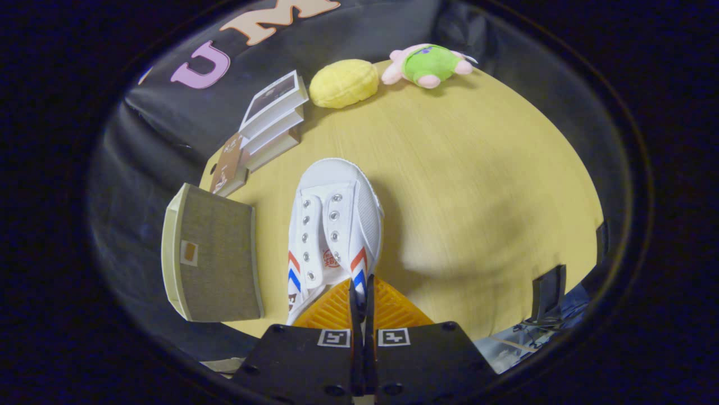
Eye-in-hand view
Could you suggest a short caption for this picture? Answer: A gripper reaches toward a white sneaker on a wooden table with plush toys, books and a fabric bin around it.
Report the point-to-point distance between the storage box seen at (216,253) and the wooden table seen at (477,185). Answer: 17.0 inches
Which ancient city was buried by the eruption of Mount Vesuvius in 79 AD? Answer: Pompeii was buried by the eruption, along with nearby towns such as Herculaneum.
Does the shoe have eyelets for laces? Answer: Yes, along both sides
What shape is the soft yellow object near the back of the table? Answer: A rounded oval
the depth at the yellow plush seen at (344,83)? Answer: 11.1 inches
